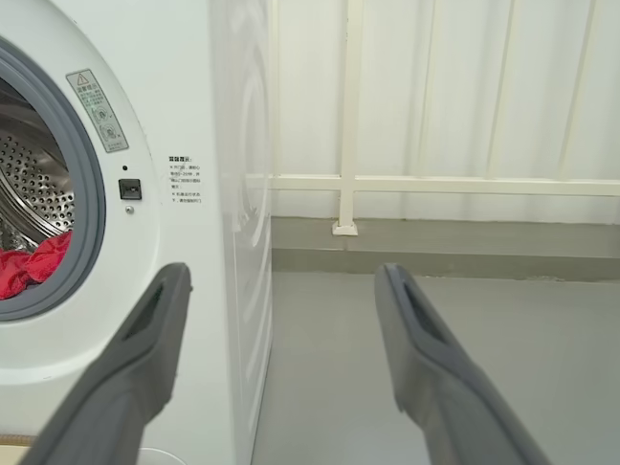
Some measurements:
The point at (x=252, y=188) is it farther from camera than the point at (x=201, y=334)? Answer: yes
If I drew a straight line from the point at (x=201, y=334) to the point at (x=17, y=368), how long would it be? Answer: Somewhere around 24.5 cm.
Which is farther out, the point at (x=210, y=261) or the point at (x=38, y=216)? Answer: I think the point at (x=38, y=216).
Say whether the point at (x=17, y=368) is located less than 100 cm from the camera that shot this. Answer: yes
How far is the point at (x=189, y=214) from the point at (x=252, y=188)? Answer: approx 16.7 cm
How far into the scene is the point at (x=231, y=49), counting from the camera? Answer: That's 42.3 cm.
